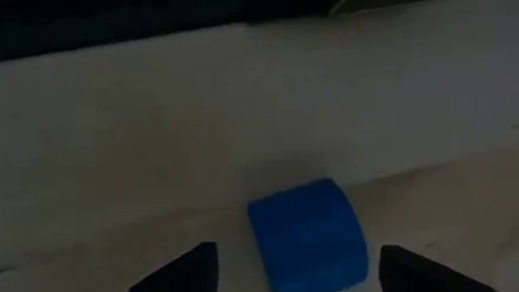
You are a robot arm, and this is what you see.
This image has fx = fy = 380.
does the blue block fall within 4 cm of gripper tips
Yes.
